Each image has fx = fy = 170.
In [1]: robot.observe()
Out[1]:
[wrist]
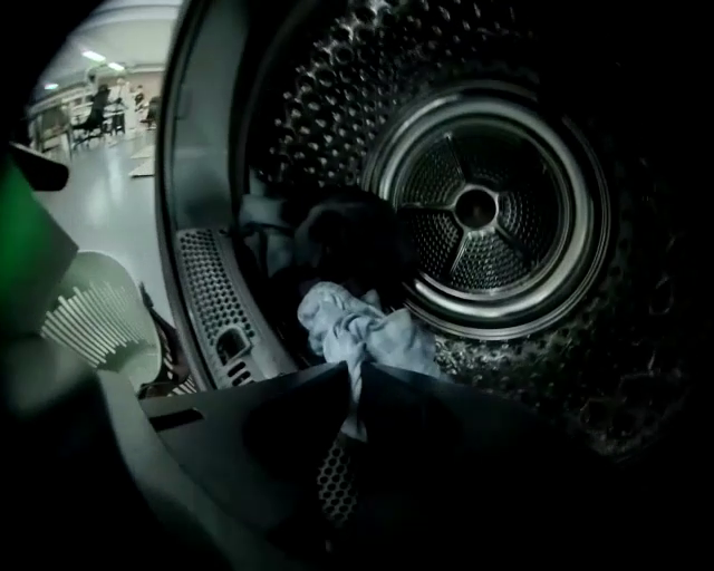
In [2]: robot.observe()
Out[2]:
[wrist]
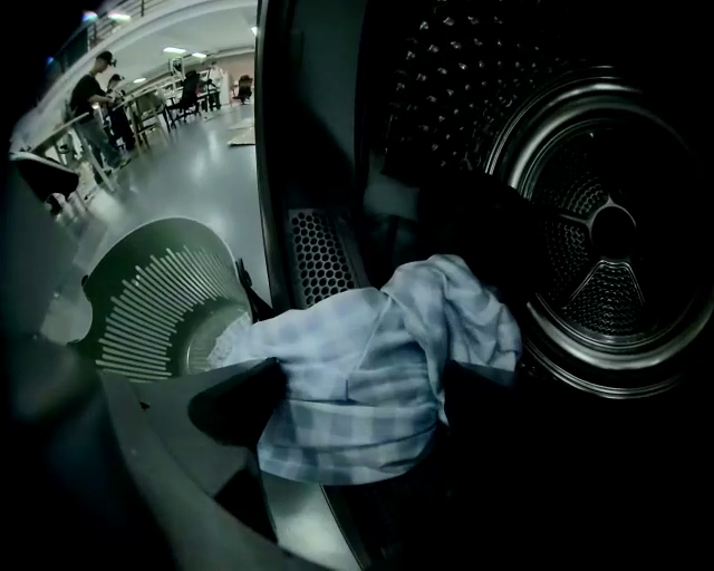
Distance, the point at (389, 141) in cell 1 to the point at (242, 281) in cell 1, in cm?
44.6 centimeters
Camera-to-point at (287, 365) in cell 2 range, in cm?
8.1 centimeters
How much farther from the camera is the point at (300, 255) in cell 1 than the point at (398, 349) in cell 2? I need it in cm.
11.7 centimeters
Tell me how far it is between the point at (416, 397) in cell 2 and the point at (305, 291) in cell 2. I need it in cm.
10.1 centimeters
